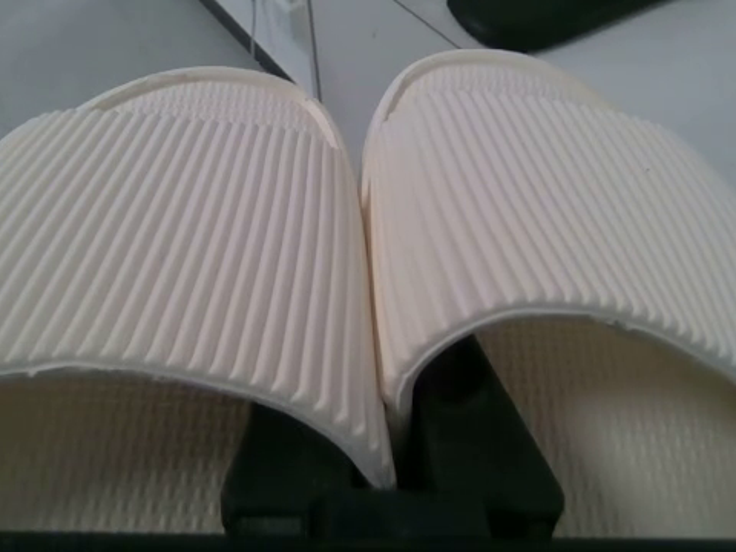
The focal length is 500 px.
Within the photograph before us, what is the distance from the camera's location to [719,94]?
12.21 inches

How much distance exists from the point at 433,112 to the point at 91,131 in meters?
0.09

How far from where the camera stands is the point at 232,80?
0.17 metres

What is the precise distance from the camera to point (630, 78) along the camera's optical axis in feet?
1.02

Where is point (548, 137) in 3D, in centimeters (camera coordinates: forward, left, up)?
(12.9, -4.5, 3.5)

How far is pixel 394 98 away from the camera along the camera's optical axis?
0.16 m

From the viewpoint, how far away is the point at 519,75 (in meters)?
0.17

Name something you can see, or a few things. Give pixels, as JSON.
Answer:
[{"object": "white slippers", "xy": [147, 247]}]

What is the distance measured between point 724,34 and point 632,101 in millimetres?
97

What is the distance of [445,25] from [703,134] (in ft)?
0.55

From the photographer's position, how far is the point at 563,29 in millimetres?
312

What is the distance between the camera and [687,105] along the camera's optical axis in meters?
0.30

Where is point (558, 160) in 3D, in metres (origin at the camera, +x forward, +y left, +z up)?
(0.119, -0.044, 0.027)

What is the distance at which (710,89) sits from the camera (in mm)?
312
